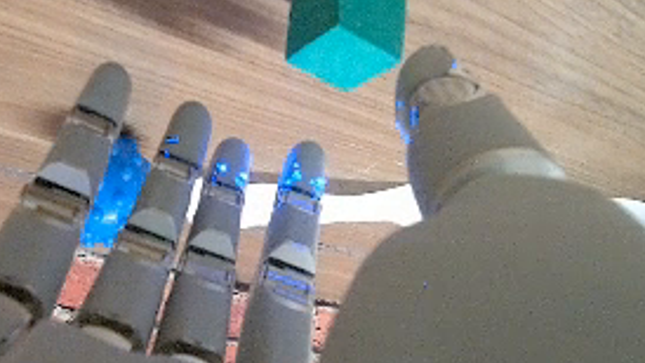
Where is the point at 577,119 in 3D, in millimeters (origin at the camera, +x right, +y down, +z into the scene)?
(108, -23, 254)

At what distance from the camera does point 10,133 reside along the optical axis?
29.3cm

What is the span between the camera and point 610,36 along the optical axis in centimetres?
20.1

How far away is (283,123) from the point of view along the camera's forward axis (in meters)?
0.27

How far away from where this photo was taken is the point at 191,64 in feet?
0.73

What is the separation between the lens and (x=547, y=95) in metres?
0.24

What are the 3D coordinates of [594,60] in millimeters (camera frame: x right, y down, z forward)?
(95, -39, 214)

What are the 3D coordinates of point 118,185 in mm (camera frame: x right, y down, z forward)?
(-107, 2, 259)

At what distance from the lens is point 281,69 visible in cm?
22.4

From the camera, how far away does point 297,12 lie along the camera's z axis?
17.3 cm

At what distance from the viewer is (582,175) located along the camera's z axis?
0.31 m

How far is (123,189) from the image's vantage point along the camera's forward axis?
0.26 meters
